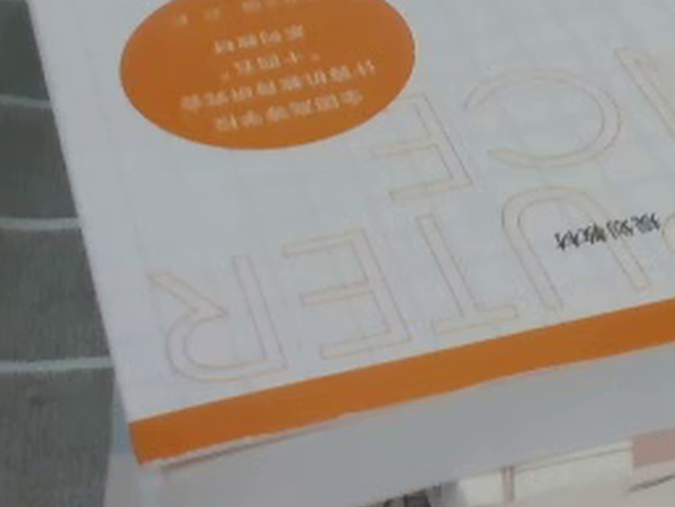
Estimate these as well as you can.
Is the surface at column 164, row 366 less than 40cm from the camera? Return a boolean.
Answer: true
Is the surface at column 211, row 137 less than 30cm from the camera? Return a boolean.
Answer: true
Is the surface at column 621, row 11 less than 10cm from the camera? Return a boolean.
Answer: false
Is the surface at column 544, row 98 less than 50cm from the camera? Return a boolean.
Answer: true
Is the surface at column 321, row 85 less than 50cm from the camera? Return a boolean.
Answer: true
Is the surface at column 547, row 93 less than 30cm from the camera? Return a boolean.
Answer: true
